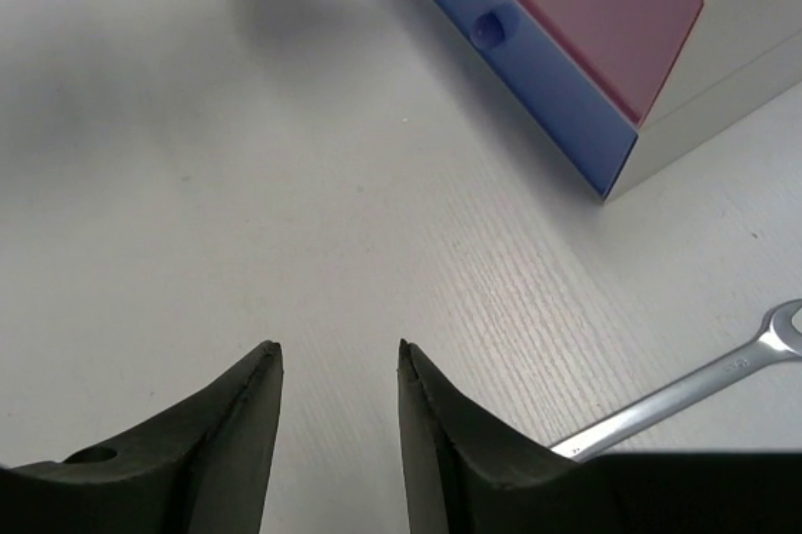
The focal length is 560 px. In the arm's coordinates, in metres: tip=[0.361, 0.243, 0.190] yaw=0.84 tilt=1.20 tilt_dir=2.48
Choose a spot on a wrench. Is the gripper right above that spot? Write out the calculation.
Wrench: at (779, 341)
Going straight down, the gripper lands at: (403, 416)
Error right in the picture ≈ 0.192 m
Error up in the picture ≈ 0.034 m
Picture right, in the arm's axes = (cos(yaw), sin(yaw)) = (cos(0.84), sin(0.84)) = (0.667, 0.745)
Picture up, in the arm's axes = (-sin(yaw), cos(yaw)) = (-0.745, 0.667)
Move = error right × picture right + error up × picture up = 0.192 × (0.667, 0.745) + 0.034 × (-0.745, 0.667) = (0.103, 0.166) m
Goal = tip + move = (0.361, 0.243) + (0.103, 0.166) = (0.464, 0.409) m
Length of the move = √(0.103² + 0.166²) = 0.195 m
Lined up (within 0.02 m)? 0.195 ≥ 0.02, so no
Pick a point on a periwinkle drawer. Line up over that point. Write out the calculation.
Periwinkle drawer: at (563, 99)
Going straight down, the gripper lands at: (403, 416)
Error right in the picture ≈ 0.091 m
Error up in the picture ≈ 0.156 m
Picture right, in the arm's axes = (cos(yaw), sin(yaw)) = (cos(0.84), sin(0.84)) = (0.667, 0.745)
Picture up, in the arm's axes = (-sin(yaw), cos(yaw)) = (-0.745, 0.667)
Move = error right × picture right + error up × picture up = 0.091 × (0.667, 0.745) + 0.156 × (-0.745, 0.667) = (-0.056, 0.172) m
Goal = tip + move = (0.361, 0.243) + (-0.056, 0.172) = (0.305, 0.415) m
Length of the move = √((-0.056)² + 0.172²) = 0.181 m
Already lined up (within 0.02 m)? 0.181 ≥ 0.02, so no
